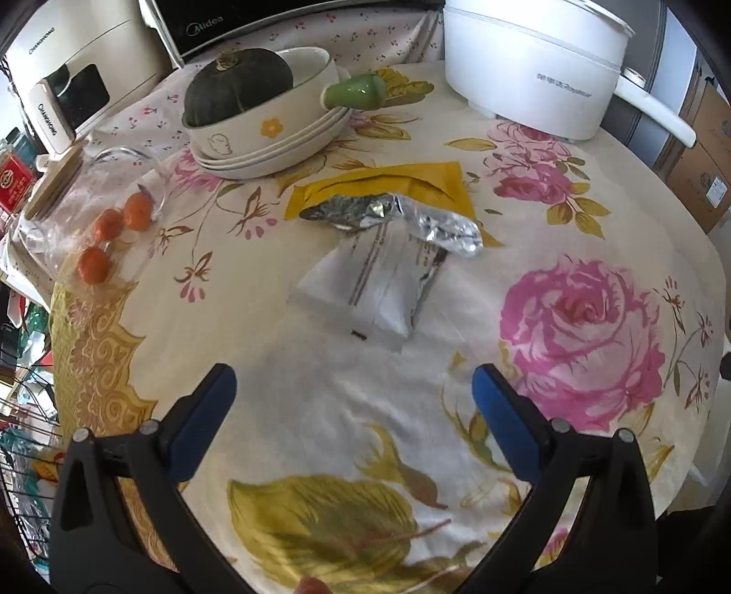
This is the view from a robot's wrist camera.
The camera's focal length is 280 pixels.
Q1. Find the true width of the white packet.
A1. 5.8 centimetres

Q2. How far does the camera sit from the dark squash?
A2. 16.0 centimetres

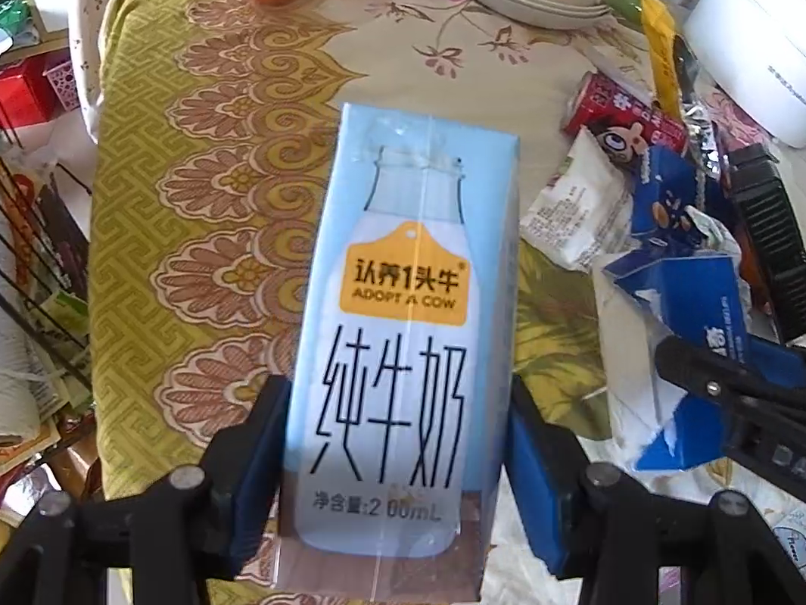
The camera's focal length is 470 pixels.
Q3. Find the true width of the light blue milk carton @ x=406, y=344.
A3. 4.6 centimetres

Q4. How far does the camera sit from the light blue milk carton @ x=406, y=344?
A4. 9.6 centimetres

